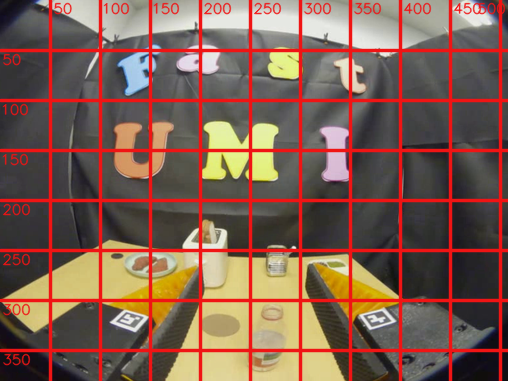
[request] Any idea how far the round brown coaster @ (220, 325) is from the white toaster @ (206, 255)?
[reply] 22.9cm
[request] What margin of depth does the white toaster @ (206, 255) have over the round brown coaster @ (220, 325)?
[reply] 16.7cm
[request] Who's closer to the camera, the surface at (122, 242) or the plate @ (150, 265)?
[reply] the plate @ (150, 265)
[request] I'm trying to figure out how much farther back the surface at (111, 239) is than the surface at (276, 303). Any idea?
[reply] 41.5cm
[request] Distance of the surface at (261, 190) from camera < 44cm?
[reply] no
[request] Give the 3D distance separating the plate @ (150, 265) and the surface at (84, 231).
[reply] 59.5cm
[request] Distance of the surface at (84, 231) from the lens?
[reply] 87.4cm
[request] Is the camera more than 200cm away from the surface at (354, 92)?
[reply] no
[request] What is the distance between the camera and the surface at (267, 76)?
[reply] 93.8cm
